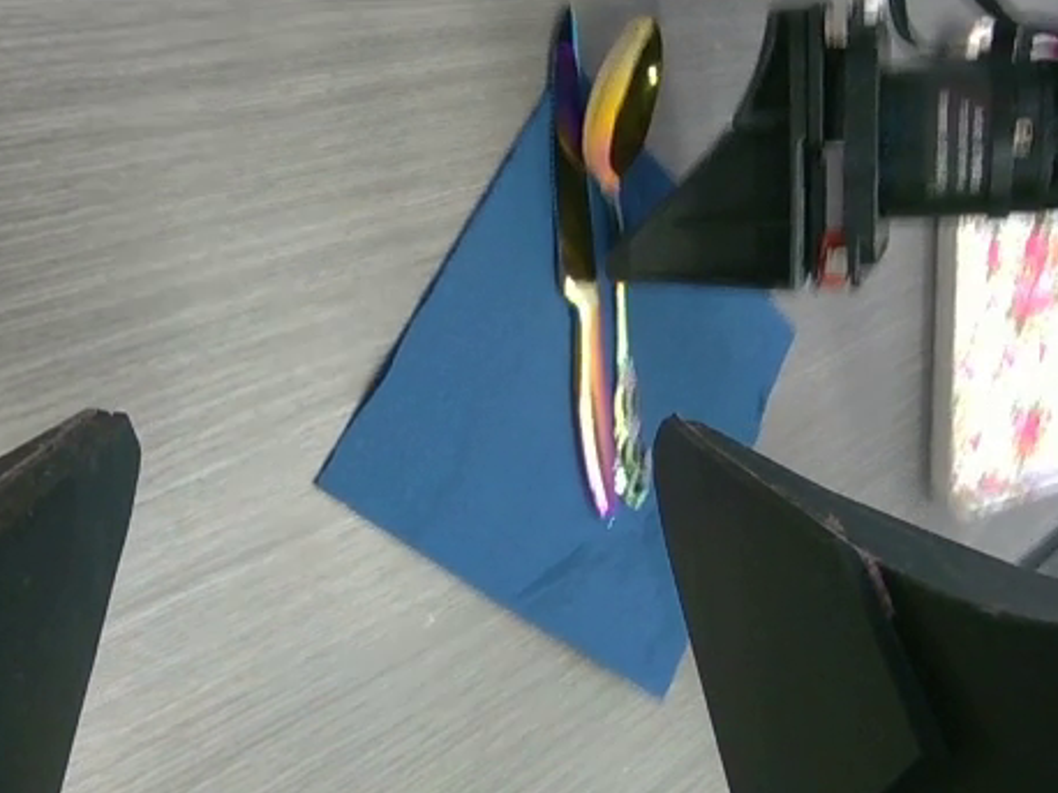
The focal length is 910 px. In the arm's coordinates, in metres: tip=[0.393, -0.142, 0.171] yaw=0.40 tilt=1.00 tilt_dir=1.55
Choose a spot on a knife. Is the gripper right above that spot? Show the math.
Knife: at (578, 276)
Going straight down, the gripper lands at: (127, 380)
Offset right in the picture: about 0.182 m
Offset up in the picture: about 0.037 m
Picture right, in the arm's axes = (cos(yaw), sin(yaw)) = (cos(0.40), sin(0.40)) = (0.921, 0.389)
Picture up, in the arm's axes = (-sin(yaw), cos(yaw)) = (-0.389, 0.921)
Move = offset right * picture right + offset up * picture up = 0.182 * (0.921, 0.389) + 0.037 * (-0.389, 0.921) = (0.153, 0.105) m
New position = tip + move = (0.393, -0.142) + (0.153, 0.105) = (0.546, -0.037) m
Distance to move = sqrt(0.153^2 + 0.105^2) = 0.186 m
Lined up (within 0.02 m)? 0.186 >= 0.02, so no
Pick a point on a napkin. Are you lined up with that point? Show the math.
Napkin: at (453, 456)
Going straight down, the gripper lands at: (127, 380)
Offset right in the picture: about 0.124 m
Offset up in the picture: about -0.033 m
Picture right, in the arm's axes = (cos(yaw), sin(yaw)) = (cos(0.40), sin(0.40)) = (0.921, 0.389)
Picture up, in the arm's axes = (-sin(yaw), cos(yaw)) = (-0.389, 0.921)
Move = offset right * picture right + offset up * picture up = 0.124 * (0.921, 0.389) + (-0.033) * (-0.389, 0.921) = (0.127, 0.018) m
New position = tip + move = (0.393, -0.142) + (0.127, 0.018) = (0.520, -0.124) m
Distance to move = sqrt(0.127^2 + 0.018^2) = 0.128 m
Lined up (within 0.02 m)? 0.128 >= 0.02, so no
